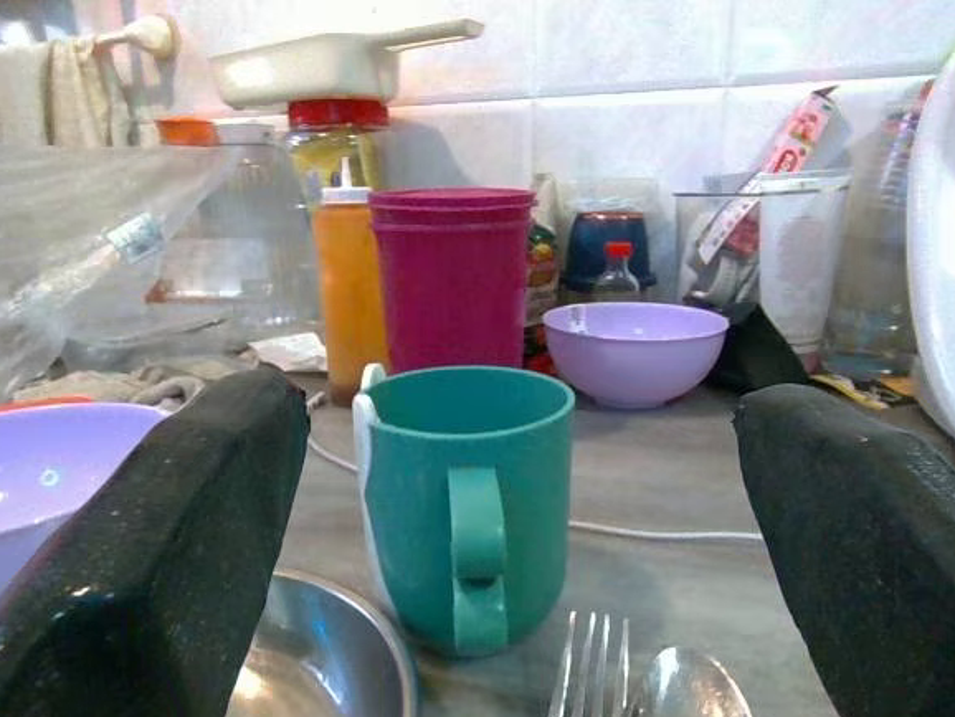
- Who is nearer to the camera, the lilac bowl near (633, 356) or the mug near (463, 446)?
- The mug
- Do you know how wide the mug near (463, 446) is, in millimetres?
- 69 millimetres
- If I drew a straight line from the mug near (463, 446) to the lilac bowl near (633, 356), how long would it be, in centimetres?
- 27.8 centimetres
